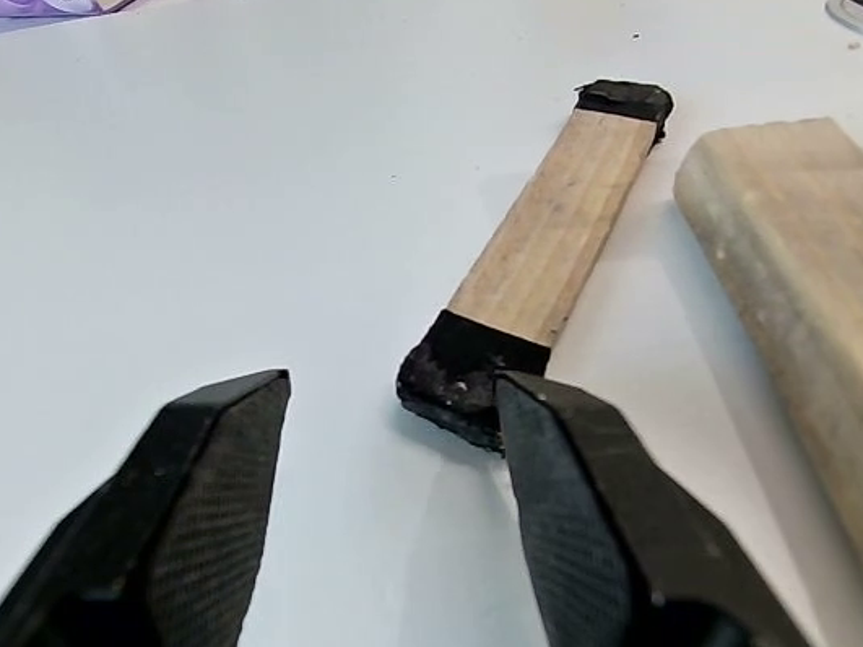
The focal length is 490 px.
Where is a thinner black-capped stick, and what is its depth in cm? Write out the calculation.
Position in the image: (503, 319)
Endpoints: (497, 227), (585, 277)
Size in pixels = √((585 - 497)² + (277 - 227)²) = 101 px
Physical size ≈ 2.6 cm
Distance from the camera = focal length × physical size / size in pixels = 490 × 2.6 / 101 = 12.6 cm
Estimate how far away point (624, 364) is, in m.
0.115
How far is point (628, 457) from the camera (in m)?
0.063
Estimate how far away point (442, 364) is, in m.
0.110
